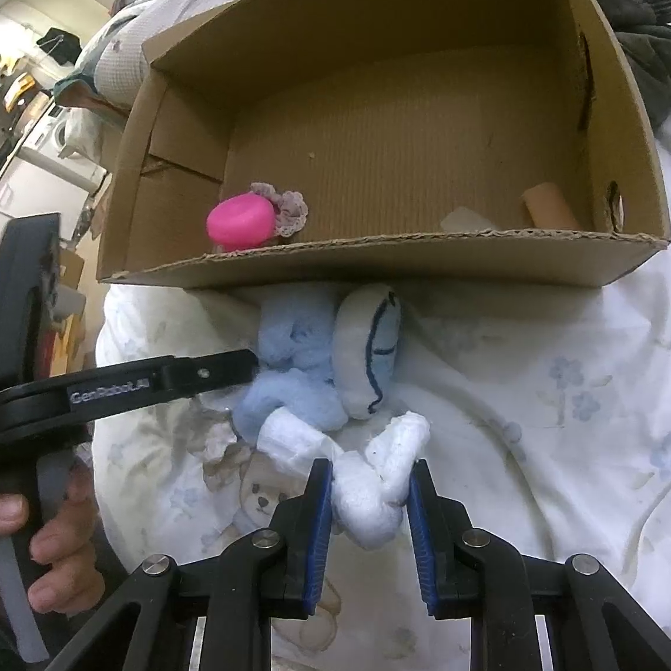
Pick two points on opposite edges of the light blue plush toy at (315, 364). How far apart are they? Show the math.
Actual size ≈ 6.4 cm
Opposite edges: (262, 363), (393, 367)
Size in pixels = sqrt((393 - 262)^2 + (367 - 363)^2) = 131 px
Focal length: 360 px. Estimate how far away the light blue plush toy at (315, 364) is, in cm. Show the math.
Distance from the camera = focal length * actual size / size in pixels = 360 * 6.4 / 131 = 17.6 cm
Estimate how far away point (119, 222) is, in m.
0.184
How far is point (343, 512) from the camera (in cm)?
11.2
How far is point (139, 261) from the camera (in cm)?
20.5
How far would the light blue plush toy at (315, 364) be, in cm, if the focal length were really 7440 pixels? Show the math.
Distance from the camera = focal length * actual size / size in pixels = 7440 * 6.4 / 131 = 363.5 cm
